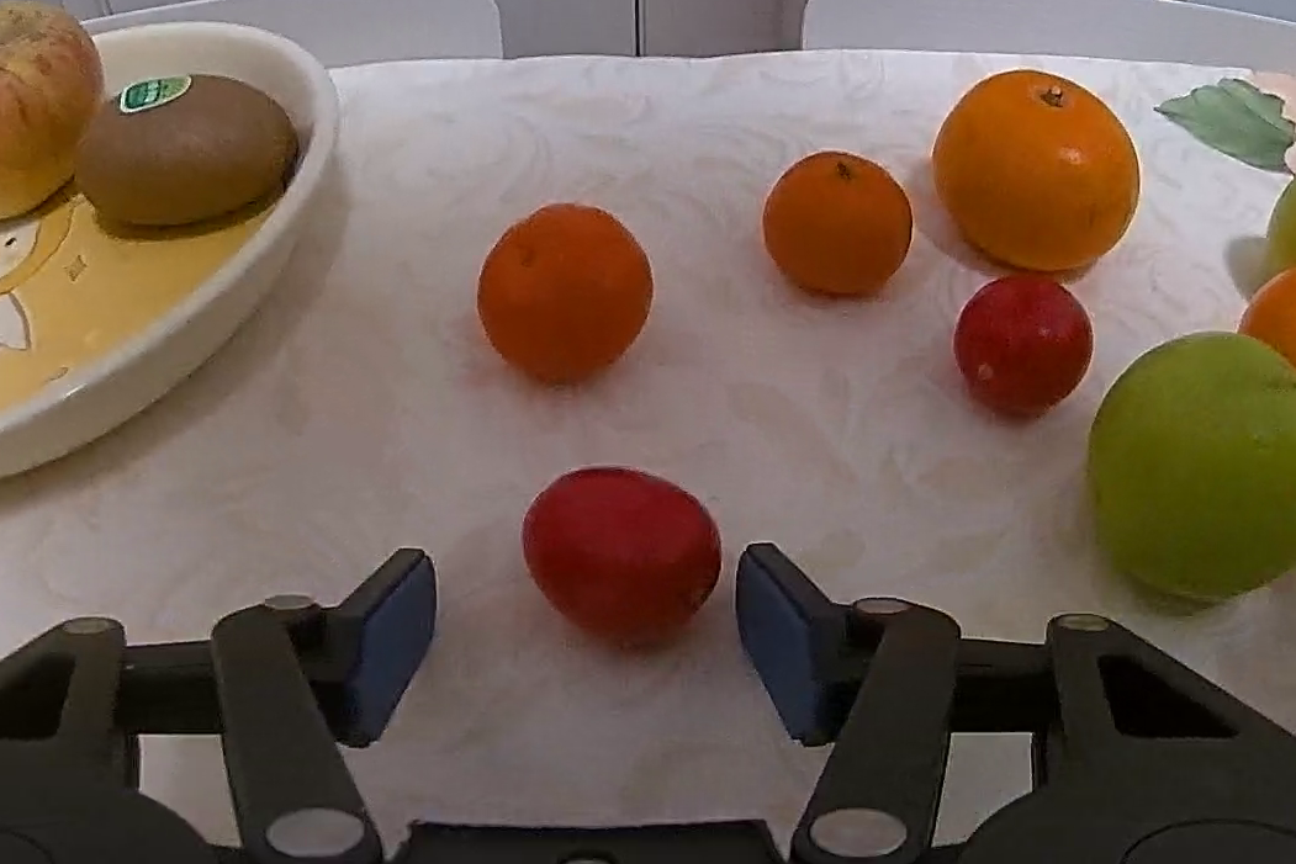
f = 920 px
1. Find the true width of the red fruit located at 624,549. Report lengths in centimetres. Just the number.
3.3
2. Check which of the apple located at 0,93 and the red fruit located at 624,549 is farther from the camera.
apple
3. Checking: how far is the apple located at 0,93 from the kiwi located at 192,148 (centimetres)? Just the number.
6.7
